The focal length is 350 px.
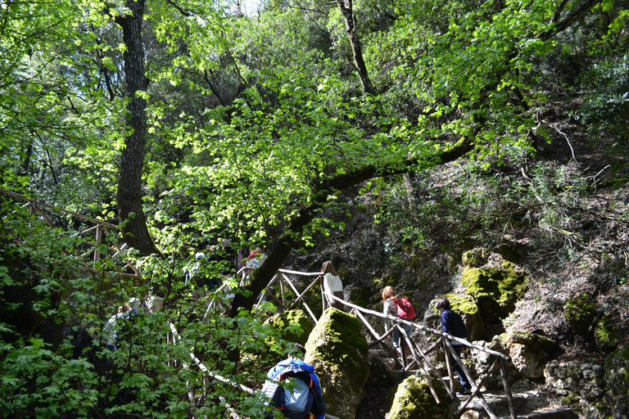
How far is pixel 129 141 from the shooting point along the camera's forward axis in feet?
20.5

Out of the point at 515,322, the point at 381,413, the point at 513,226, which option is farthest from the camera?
the point at 513,226

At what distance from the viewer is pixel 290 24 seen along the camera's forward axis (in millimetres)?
16734

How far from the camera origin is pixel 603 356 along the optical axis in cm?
560

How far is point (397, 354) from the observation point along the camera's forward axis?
652 centimetres

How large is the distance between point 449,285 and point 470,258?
0.86 m

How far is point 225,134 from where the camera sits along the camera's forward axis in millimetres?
5824

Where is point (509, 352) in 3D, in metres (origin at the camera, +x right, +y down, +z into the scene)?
(3.40, 2.50, 6.17)

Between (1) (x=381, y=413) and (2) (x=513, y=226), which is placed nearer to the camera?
(1) (x=381, y=413)

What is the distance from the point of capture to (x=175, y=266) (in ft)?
12.6

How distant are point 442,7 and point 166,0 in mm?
9154

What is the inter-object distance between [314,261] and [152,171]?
243 inches

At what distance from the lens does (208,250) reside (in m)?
5.80

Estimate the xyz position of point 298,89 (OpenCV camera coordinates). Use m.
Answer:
(-0.25, -1.87, 5.50)

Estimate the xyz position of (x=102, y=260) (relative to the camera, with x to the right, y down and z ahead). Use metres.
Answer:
(-1.93, 0.47, 3.21)

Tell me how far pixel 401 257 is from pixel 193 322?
8.14 meters

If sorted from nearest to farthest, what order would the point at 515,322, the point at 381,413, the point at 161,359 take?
the point at 161,359 → the point at 381,413 → the point at 515,322

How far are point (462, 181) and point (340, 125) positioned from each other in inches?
195

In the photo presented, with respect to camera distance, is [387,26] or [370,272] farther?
[387,26]

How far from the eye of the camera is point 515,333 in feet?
20.4

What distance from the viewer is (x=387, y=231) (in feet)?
35.8

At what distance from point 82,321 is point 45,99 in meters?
3.04

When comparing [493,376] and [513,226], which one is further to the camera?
[513,226]
